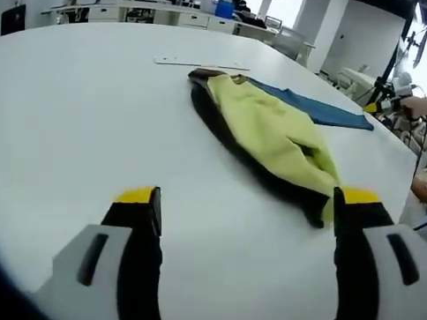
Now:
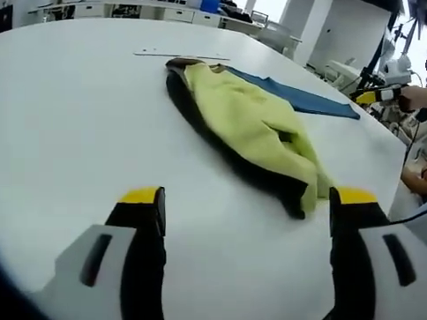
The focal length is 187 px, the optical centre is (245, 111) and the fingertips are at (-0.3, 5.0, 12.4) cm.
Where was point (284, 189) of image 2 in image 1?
[307, 201]
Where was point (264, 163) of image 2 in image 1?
[291, 178]
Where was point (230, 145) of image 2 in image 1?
[259, 160]
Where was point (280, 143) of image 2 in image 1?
[303, 157]
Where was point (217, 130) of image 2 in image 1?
[245, 145]
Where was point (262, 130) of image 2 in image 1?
[287, 145]
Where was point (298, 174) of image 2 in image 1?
[321, 188]
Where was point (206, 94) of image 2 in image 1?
[232, 107]
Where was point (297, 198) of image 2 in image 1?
[319, 210]
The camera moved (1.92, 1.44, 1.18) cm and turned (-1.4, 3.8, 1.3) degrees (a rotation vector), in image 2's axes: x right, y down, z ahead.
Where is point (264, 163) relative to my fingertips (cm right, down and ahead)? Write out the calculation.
In image 1: (291, 178)
Lens distortion: too large to triangulate
Depth by eye: about 18.8 cm
Right of the camera: about 2.0 cm
Down from the camera: about 5.5 cm
From the fingertips = (right, down, depth) - fingertips = (2.0, 5.5, 18.8) - (-0.3, 5.0, 12.4) = (2.3, 0.5, 6.4) cm
Would closing now pinch that exact spot? no
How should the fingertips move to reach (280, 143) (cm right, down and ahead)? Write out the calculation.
In image 1: (303, 157)
Lens distortion: too large to triangulate
Depth by eye: about 20.2 cm
Right of the camera: about 3.9 cm
Down from the camera: about 3.6 cm
From the fingertips = (right, down, depth) - fingertips = (3.9, 3.6, 20.2) - (-0.3, 5.0, 12.4) = (4.2, -1.4, 7.8) cm
Would closing now pinch that exact spot? no
